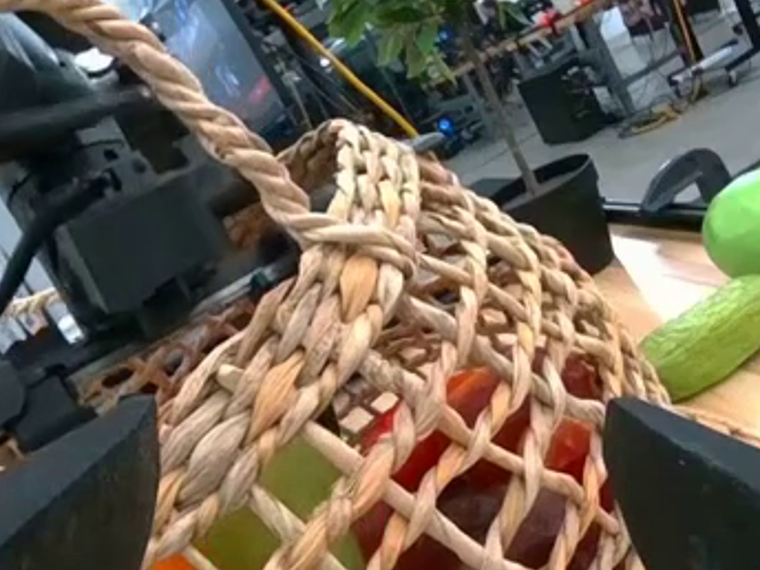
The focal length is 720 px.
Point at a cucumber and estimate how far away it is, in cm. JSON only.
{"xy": [701, 343], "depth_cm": 43.4}
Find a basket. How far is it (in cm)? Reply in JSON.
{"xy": [431, 292], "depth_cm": 21.5}
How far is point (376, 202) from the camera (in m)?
0.22
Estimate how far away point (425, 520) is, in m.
0.17
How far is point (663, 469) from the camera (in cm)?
9.2
